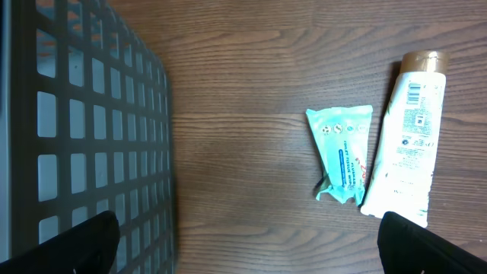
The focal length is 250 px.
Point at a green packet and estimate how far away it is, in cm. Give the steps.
Pixel: (338, 124)
Edge pixels: (339, 108), (345, 202)
Apparent size = sqrt((345 - 339)^2 + (202 - 108)^2) = 94 px
True size: about 12.1 cm
Distance = focal length * true size / apparent size = 250 * 12.1 / 94 = 32.2 cm
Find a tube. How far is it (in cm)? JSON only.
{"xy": [398, 194], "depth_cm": 30.6}
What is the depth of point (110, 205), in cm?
19.7
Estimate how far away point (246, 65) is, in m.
0.365
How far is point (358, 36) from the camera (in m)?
0.343
